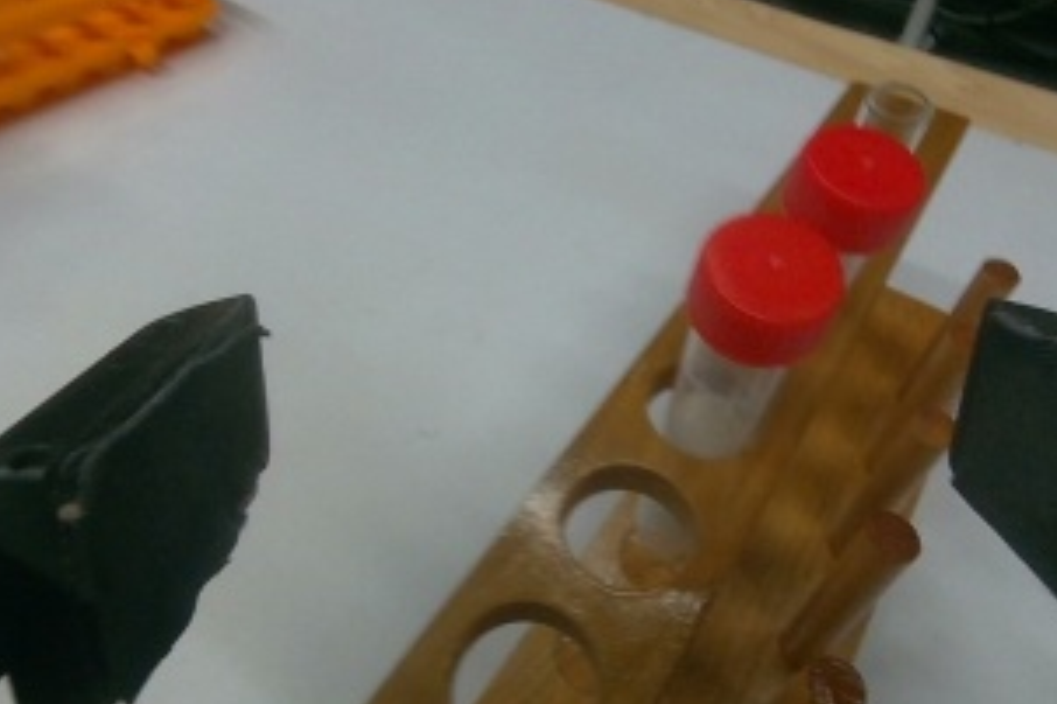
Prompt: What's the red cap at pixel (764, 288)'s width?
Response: Approx. 0.019 m

